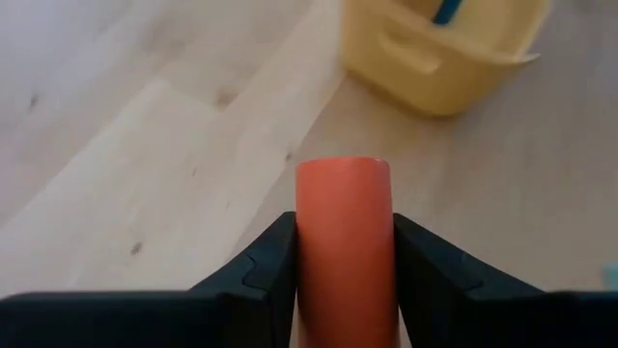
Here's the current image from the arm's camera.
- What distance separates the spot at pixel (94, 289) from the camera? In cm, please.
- Its depth is about 13.3 centimetres.
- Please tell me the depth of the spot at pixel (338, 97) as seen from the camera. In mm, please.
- The depth is 188 millimetres.
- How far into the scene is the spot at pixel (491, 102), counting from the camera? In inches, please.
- The depth is 7.9 inches.
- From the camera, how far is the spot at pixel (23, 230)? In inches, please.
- I'd say 5.5 inches.
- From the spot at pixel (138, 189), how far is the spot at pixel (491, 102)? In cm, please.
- The distance is about 21.4 centimetres.
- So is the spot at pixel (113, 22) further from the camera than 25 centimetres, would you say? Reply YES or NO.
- NO
